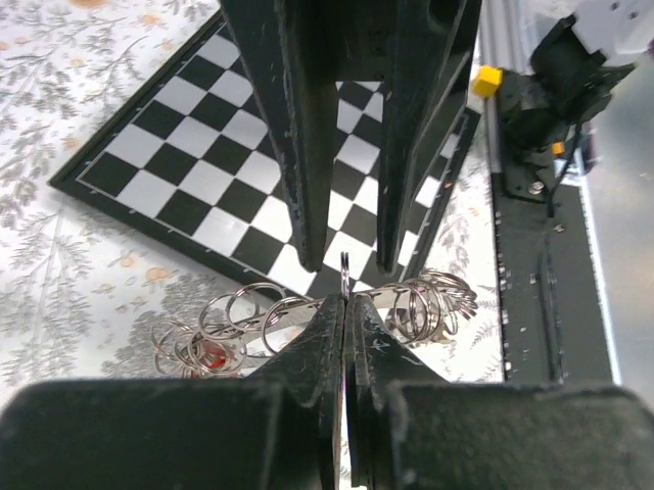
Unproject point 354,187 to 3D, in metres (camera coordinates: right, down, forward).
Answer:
(0.027, -0.056, 0.431)

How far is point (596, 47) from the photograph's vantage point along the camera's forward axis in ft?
1.271

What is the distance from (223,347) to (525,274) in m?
0.313

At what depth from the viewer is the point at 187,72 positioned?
44.9cm

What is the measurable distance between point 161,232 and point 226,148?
0.332 ft

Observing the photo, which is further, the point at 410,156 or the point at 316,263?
the point at 316,263

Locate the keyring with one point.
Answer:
(344, 274)

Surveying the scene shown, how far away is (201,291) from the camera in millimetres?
382

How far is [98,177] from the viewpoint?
1.264 ft

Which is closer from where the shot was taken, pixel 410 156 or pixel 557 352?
pixel 410 156

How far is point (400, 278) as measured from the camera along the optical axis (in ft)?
1.315

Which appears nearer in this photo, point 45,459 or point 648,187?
point 45,459

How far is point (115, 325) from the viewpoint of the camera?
35.7 cm

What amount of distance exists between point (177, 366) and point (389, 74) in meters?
0.305

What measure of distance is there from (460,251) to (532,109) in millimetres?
187

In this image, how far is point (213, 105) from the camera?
438 millimetres

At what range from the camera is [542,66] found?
1.432ft

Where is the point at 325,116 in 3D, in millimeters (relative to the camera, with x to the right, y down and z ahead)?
(0, -44, 152)
